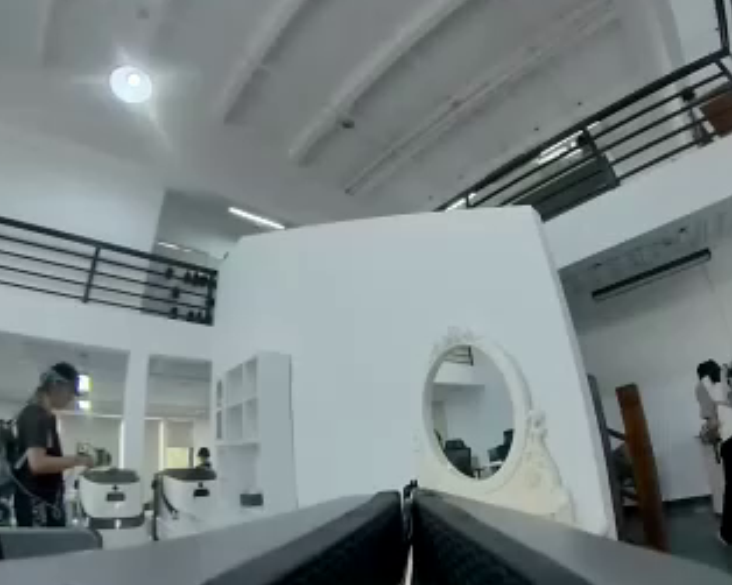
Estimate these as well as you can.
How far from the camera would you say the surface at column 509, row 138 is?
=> 596.2 cm
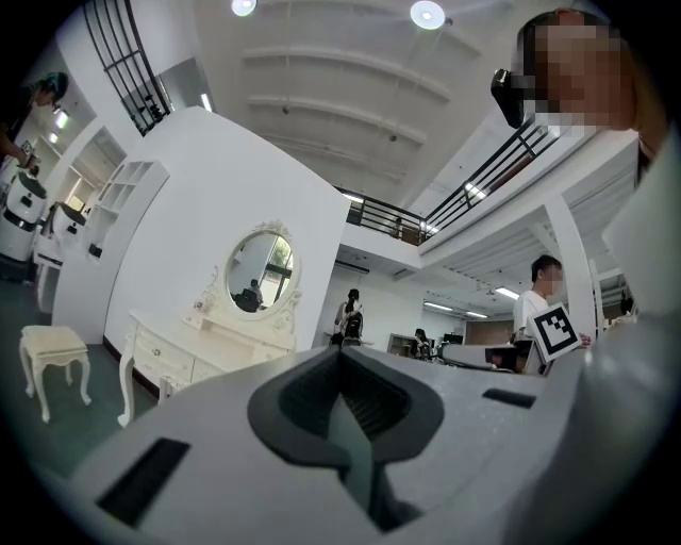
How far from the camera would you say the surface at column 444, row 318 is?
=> 492.0 cm
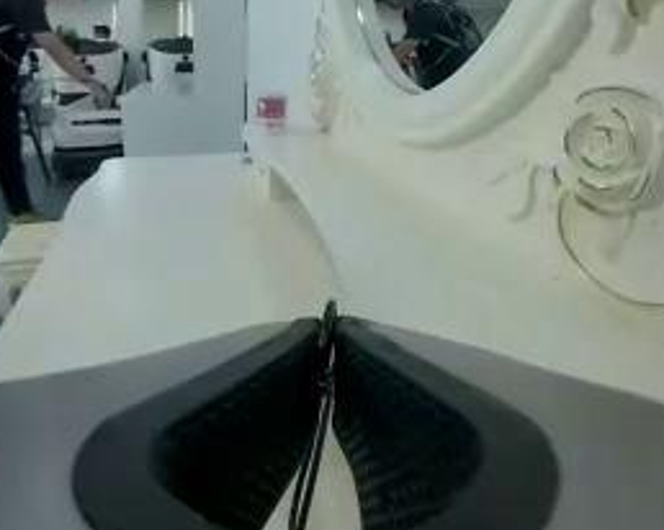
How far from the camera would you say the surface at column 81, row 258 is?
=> 42.4 cm
